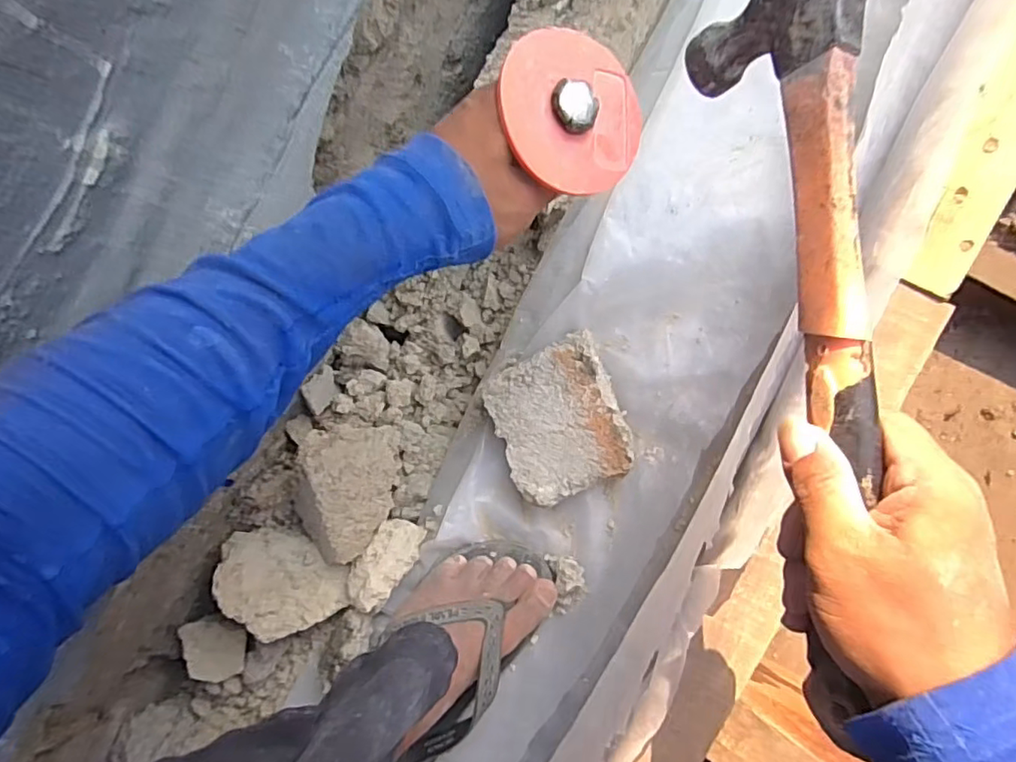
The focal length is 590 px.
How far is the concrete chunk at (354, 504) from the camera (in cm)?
46.4
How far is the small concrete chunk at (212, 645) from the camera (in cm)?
48.5
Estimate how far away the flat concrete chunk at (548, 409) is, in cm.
45.7
